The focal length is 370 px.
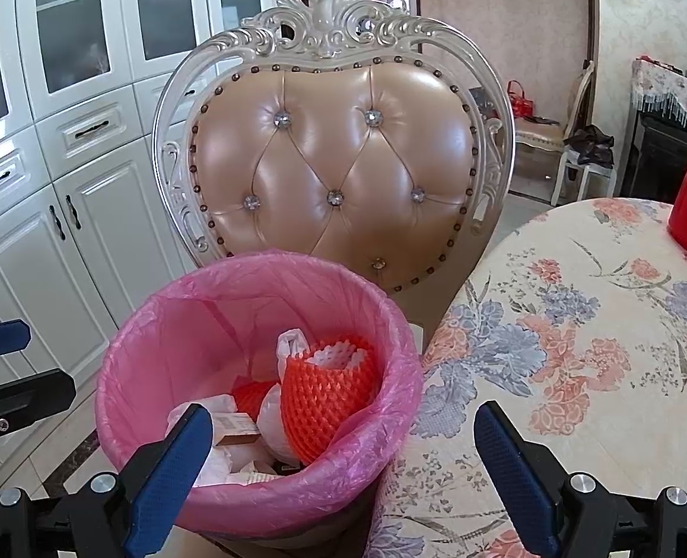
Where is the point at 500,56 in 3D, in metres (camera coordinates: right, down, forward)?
(1.619, -2.371, 3.064)

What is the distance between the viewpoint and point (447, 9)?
3055mm

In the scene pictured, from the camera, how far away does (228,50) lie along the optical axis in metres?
0.446

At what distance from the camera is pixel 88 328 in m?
1.099

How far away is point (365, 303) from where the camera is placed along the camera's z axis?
296 mm

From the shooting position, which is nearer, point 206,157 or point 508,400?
point 508,400

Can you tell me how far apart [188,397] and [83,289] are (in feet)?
3.388

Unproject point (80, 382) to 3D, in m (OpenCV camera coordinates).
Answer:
(-1.018, 0.373, 1.105)

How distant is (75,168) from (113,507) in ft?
4.133

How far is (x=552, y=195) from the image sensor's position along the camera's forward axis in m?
2.374

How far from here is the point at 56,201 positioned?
2.909ft

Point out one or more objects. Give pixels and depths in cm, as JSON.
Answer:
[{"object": "bin", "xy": [245, 506], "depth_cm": 16.0}]

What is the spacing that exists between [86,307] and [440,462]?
1315 mm

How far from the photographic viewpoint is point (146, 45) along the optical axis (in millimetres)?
964

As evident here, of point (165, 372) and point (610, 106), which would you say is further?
point (610, 106)

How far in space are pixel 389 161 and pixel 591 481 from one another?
471 mm

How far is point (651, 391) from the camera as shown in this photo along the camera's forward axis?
0.227m

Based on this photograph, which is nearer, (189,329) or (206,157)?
(189,329)
